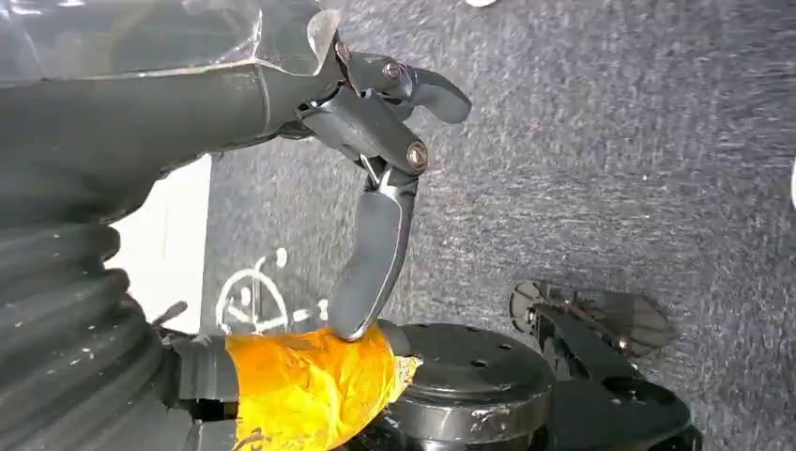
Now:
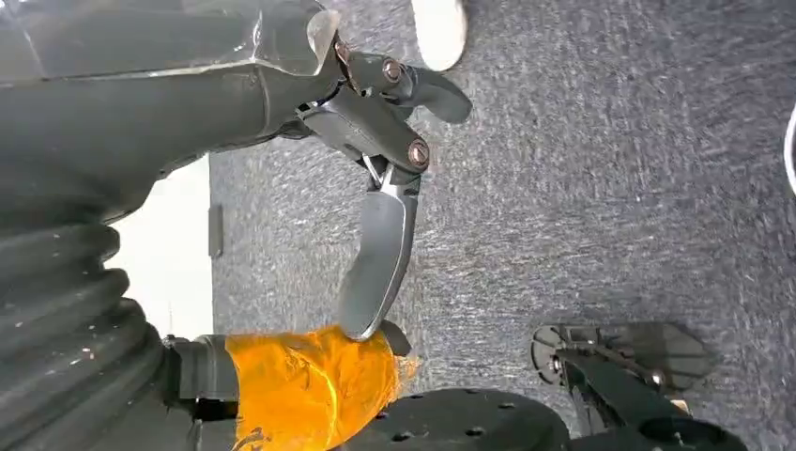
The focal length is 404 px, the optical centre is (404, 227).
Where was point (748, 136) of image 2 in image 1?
[767, 136]
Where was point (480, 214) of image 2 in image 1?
[488, 164]
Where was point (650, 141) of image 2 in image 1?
[672, 123]
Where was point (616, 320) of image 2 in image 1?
[594, 286]
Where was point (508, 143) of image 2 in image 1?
[531, 97]
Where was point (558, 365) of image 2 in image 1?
[532, 316]
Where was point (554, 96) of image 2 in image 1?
[588, 57]
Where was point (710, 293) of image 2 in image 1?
[686, 277]
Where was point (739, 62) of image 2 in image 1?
[783, 58]
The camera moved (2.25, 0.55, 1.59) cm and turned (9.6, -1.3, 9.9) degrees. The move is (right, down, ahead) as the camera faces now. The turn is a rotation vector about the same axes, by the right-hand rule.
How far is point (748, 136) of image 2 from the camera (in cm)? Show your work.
Match in image 1: (767, 136)
Lens distortion: small
Without the rotation = (767, 136) rotated by (-9.6, 1.3, -9.9) degrees = (755, 143)
Shift in x = 755 - 748 = 7 px, too small to triangulate
Estimated depth: about 53.2 cm
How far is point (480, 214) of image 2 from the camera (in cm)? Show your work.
Match in image 1: (488, 164)
Lens distortion: small
Without the rotation = (488, 164) rotated by (-9.6, 1.3, -9.9) degrees = (490, 218)
Shift in x = 490 - 480 = 10 px
Pixels from centre = 490 - 404 = 86 px
Depth = (focal length * move right - pixels from centre * move ahead) / shift = (404 * 2.25 - 86 * 1.59) / 10 = (909 - 136.74) / 10 = 772.26 / 10 = 77.2 cm
